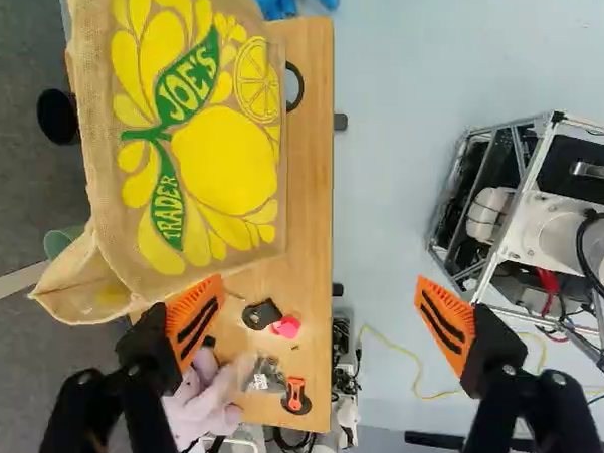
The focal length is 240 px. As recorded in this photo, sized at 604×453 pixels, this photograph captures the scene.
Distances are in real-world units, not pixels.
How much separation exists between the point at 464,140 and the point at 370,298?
0.910 m

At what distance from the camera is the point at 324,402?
2.253 ft

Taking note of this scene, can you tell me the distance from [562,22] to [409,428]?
229.8 cm

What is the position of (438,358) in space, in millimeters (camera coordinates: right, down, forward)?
(809, 777, 1348)

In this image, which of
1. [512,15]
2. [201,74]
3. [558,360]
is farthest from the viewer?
[558,360]

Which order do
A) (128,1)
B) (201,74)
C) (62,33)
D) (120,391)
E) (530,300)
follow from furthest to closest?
(530,300) → (62,33) → (201,74) → (128,1) → (120,391)

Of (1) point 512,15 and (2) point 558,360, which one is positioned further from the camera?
(2) point 558,360

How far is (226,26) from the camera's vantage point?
13.45 inches

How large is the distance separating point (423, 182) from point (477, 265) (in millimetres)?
538

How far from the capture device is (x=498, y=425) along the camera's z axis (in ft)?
0.255

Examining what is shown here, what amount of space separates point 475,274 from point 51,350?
1137mm

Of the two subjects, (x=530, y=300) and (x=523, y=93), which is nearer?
(x=530, y=300)

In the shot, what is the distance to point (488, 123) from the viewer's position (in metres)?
0.953

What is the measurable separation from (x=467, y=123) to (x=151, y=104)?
1.146 m

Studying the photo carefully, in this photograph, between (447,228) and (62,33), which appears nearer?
(62,33)

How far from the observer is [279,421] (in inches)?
29.64

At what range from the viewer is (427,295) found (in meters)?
0.156

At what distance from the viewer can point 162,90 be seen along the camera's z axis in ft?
1.033

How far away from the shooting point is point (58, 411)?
0.093 m

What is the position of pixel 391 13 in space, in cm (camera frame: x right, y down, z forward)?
(35.5, -84.3, 92.7)

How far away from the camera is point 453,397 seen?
140.2cm

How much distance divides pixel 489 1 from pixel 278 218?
1162 mm

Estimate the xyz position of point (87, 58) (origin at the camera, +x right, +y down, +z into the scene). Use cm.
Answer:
(-20.9, -16.5, 24.7)
